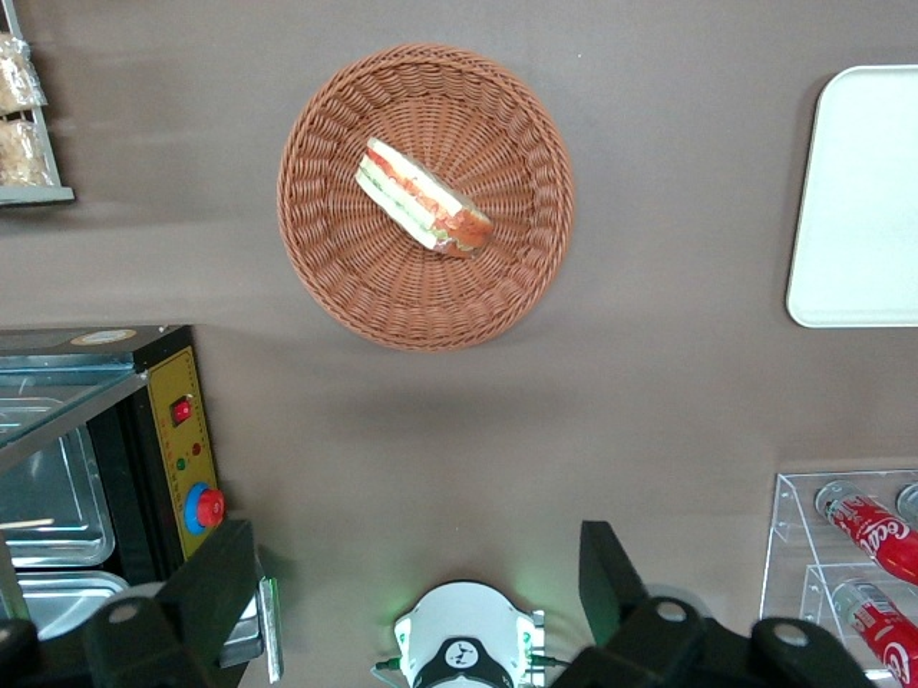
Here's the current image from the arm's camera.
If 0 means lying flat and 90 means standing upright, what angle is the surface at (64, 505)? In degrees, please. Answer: 5
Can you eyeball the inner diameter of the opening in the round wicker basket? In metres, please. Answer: 0.272
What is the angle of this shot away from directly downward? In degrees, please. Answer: 16
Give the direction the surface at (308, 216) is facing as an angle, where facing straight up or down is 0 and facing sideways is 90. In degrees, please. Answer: 59
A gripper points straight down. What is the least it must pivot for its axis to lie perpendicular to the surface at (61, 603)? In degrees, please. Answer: 5
